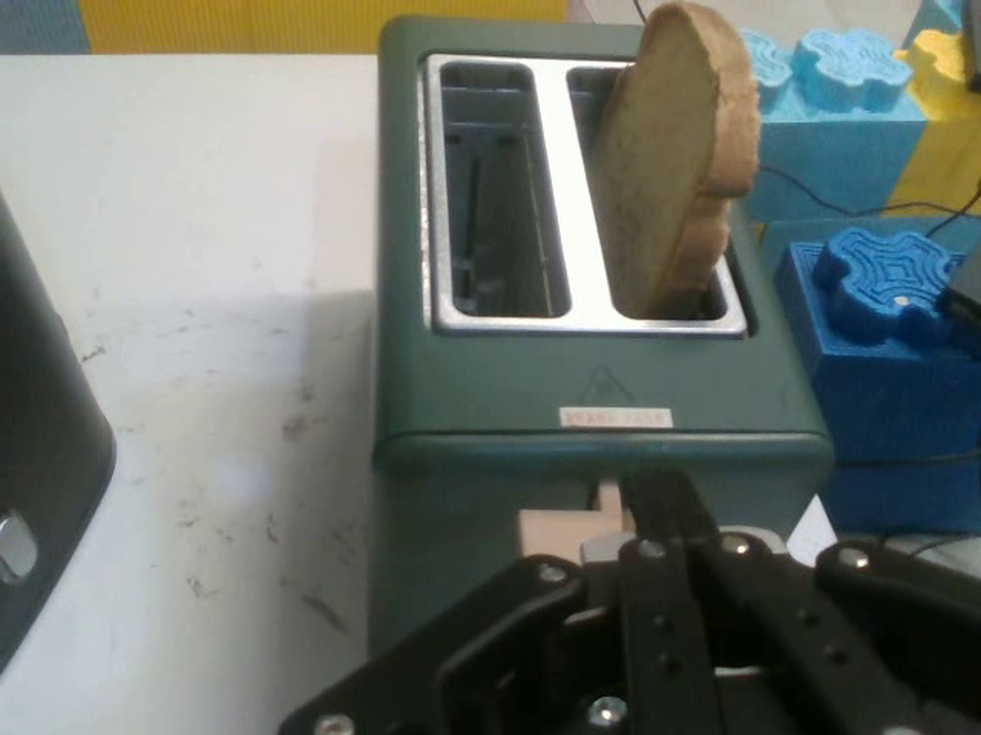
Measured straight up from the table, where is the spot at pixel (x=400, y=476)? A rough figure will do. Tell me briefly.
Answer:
The spot at pixel (x=400, y=476) is 15 cm above the table.
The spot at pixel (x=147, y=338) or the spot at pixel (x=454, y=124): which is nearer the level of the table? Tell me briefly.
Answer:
The one that's lower is the spot at pixel (x=147, y=338).
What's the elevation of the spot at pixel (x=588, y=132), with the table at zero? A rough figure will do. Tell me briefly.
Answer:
Measured up from the table, the spot at pixel (x=588, y=132) is at 14 cm.
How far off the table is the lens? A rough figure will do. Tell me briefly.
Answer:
The lens's height over the table is 35 cm.
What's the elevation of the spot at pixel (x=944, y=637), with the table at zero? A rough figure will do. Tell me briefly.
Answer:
Relative to the table, the height of the spot at pixel (x=944, y=637) is 24 cm.
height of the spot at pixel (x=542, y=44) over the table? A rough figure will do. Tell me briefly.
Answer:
The spot at pixel (x=542, y=44) is 16 cm above the table.
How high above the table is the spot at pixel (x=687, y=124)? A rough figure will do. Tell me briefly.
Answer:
Measured up from the table, the spot at pixel (x=687, y=124) is at 19 cm.
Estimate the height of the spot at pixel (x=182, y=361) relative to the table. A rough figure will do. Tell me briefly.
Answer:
Measured up from the table, the spot at pixel (x=182, y=361) is at 0 cm.
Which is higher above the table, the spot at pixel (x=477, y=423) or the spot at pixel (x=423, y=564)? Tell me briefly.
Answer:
The one that's higher is the spot at pixel (x=477, y=423).
